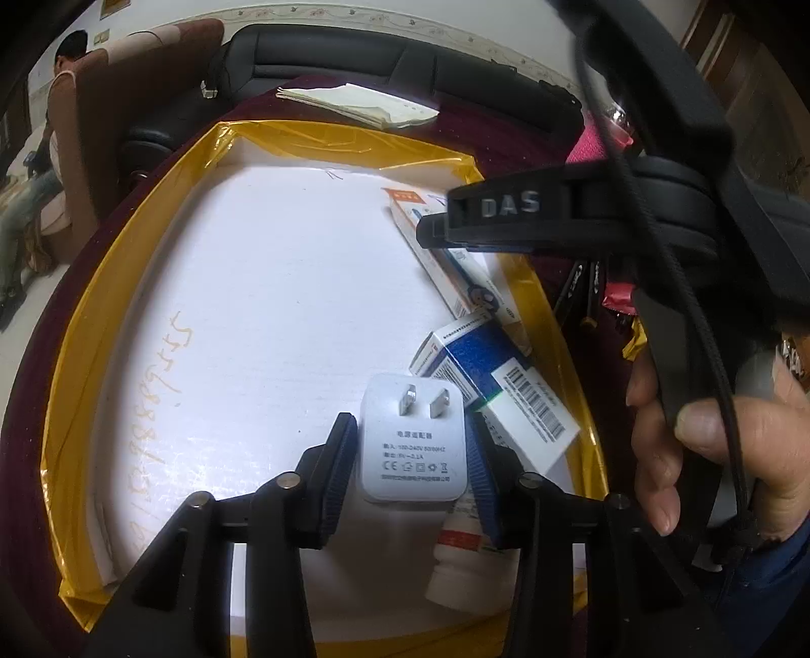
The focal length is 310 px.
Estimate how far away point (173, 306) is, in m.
0.127
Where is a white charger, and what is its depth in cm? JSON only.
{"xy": [411, 446], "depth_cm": 9.9}
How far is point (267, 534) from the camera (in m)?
0.055
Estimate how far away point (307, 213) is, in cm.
18.8
